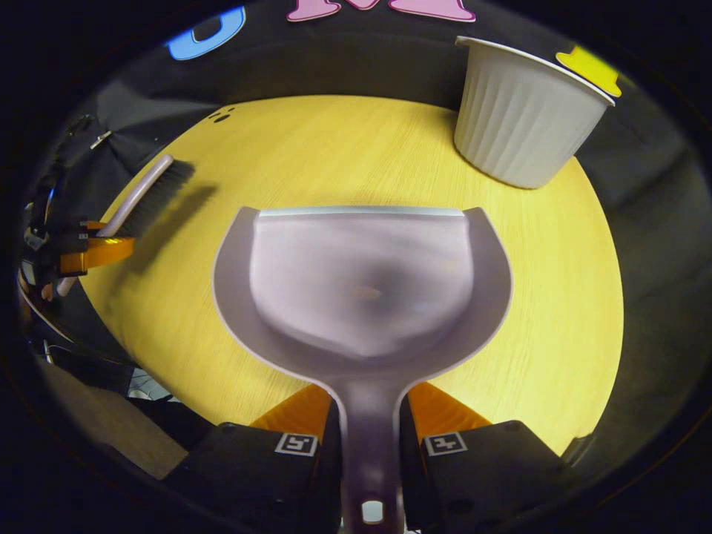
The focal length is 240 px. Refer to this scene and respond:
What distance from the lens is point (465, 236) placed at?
175mm

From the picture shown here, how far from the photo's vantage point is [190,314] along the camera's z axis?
212mm

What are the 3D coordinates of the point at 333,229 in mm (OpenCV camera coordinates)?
(-18, -33, 181)

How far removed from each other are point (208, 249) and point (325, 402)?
23.7cm

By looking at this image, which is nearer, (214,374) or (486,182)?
(214,374)

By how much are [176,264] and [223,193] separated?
4.99 inches

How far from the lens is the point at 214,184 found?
0.292 metres

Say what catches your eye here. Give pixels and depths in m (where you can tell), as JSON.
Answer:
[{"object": "table", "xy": [220, 115]}, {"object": "lilac dustpan", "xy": [360, 282], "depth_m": 0.175}, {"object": "broom", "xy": [142, 196]}]

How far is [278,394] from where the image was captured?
17.1 cm

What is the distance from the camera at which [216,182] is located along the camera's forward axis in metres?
0.295

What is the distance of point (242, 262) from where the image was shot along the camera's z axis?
16.9 centimetres

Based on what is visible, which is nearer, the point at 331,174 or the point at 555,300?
the point at 555,300

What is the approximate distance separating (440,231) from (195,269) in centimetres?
26.5

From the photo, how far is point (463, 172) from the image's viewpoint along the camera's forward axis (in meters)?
0.262

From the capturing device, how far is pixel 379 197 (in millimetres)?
250

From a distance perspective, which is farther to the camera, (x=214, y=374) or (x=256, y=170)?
(x=256, y=170)

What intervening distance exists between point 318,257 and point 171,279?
0.701 ft

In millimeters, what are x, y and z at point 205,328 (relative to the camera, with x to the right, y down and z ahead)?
(-158, 71, 204)
